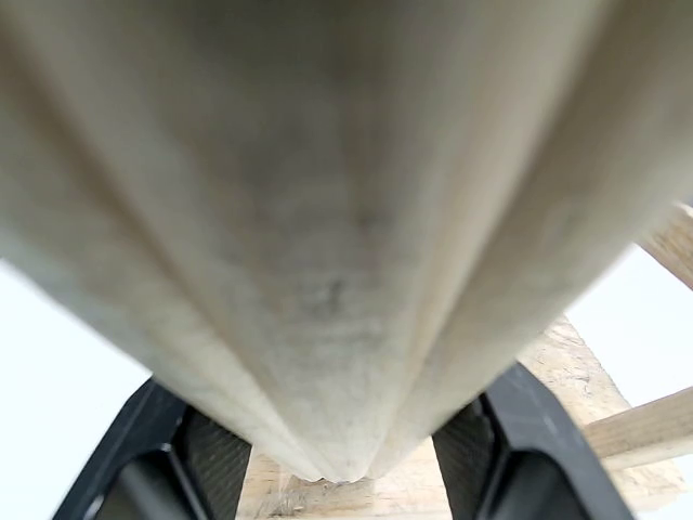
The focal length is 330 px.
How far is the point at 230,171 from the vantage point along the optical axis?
0.111 ft

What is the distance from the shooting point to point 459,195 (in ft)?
0.119

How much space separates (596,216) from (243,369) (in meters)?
0.054

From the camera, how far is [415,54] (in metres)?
0.028

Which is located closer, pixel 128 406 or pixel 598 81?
pixel 598 81

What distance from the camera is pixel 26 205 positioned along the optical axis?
0.116 feet

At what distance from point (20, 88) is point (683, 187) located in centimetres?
7.0

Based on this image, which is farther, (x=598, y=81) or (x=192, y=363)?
(x=192, y=363)

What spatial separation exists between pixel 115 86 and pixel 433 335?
0.049 m

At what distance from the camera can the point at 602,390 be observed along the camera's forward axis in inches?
7.50

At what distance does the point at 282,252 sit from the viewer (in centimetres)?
3.9

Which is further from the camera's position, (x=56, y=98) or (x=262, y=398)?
(x=262, y=398)

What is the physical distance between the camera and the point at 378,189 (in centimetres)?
3.5

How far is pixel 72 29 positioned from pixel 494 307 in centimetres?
5.6

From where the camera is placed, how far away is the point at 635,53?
3.0 cm

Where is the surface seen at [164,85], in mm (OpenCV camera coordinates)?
(-17, -18, 31)

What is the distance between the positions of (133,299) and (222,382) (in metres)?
0.021

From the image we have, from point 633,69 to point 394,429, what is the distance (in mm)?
66

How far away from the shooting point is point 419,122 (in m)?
0.032

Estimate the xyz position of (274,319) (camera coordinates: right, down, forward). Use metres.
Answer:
(-0.010, 0.005, 0.046)

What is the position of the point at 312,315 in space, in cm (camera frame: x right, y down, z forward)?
(-0.4, 0.5, 4.5)
